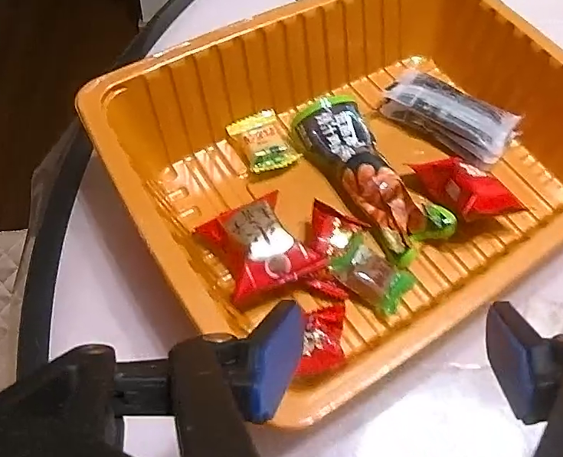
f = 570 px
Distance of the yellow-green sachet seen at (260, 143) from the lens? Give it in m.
~0.346 m.
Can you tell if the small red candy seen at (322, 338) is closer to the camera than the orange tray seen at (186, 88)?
Yes.
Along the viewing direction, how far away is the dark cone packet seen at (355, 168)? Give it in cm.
~32.1 cm.
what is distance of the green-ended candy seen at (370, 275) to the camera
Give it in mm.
~291 mm.
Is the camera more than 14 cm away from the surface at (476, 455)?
Yes.
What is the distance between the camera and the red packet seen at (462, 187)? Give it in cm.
~30.4 cm.
